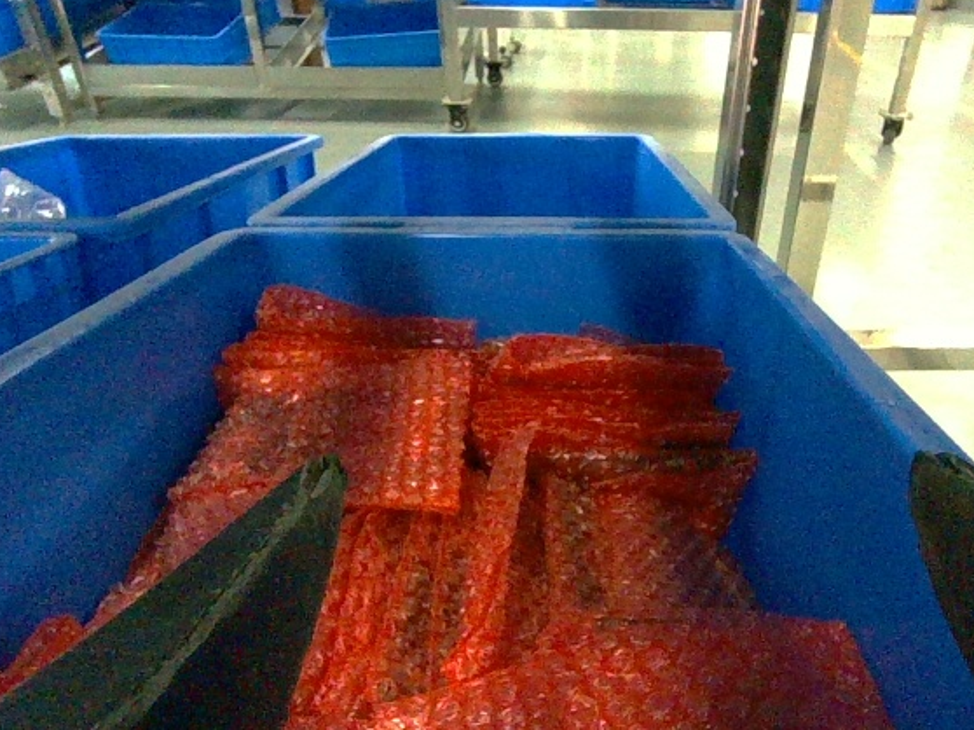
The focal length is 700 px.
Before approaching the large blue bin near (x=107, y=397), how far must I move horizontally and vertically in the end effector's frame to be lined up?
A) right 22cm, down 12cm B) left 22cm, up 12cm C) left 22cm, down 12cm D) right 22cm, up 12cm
C)
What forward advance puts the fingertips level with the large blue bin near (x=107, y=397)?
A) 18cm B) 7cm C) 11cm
A)
